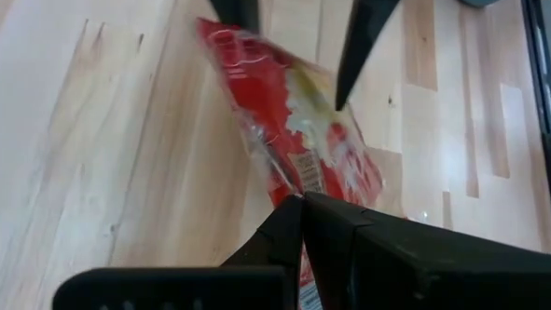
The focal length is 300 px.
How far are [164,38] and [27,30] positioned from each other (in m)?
0.09

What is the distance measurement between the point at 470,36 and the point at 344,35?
170 mm

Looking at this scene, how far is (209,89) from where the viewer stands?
0.759ft

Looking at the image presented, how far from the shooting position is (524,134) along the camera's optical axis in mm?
328

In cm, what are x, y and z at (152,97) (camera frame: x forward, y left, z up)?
(21.7, 8.9, 4.2)

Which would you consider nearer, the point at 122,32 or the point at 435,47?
the point at 122,32

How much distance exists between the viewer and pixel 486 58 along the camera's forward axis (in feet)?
1.12

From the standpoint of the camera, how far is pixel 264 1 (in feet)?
0.87

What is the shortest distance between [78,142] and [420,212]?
27.1 cm

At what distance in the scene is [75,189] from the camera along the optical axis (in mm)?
187

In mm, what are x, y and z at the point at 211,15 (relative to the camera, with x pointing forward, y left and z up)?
(248, 53, 116)

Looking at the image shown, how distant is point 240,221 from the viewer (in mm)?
214

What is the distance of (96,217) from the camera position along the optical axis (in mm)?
186

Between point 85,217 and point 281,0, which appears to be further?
point 281,0

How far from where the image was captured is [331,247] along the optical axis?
0.07 metres

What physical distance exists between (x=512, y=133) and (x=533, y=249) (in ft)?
0.39

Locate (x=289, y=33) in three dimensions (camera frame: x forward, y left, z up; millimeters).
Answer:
(265, -12, 107)

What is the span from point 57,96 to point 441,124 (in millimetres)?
322

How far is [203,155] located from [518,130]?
1.102 ft

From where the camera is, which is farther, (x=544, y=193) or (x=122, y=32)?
(x=544, y=193)

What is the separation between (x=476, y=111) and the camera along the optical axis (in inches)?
12.38
